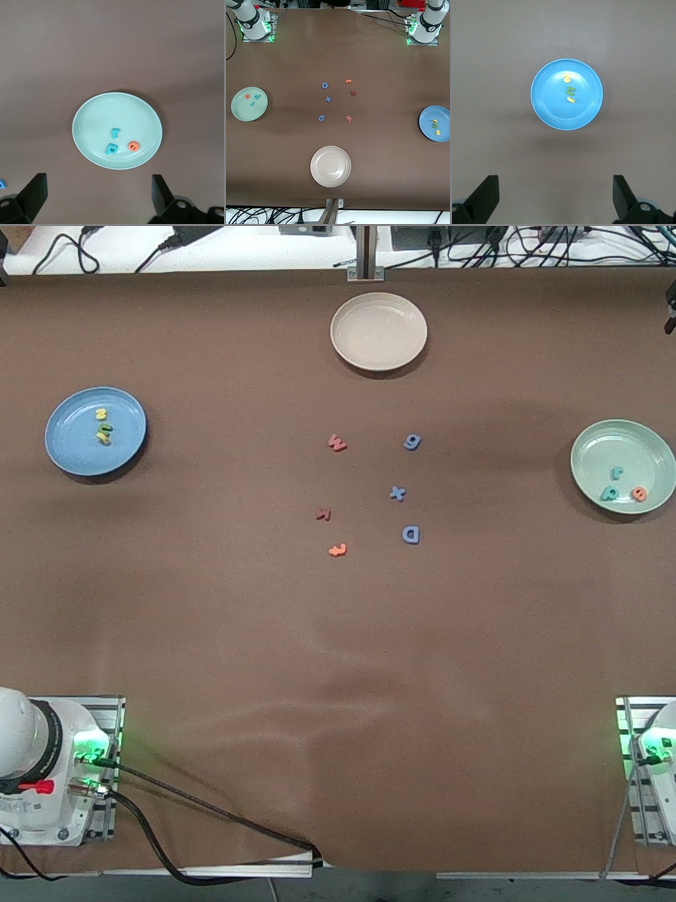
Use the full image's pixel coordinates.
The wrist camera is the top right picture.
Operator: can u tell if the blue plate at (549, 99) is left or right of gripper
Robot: left
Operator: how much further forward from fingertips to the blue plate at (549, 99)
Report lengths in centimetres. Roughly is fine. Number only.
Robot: 39
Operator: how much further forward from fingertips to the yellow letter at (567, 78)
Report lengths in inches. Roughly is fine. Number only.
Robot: 15
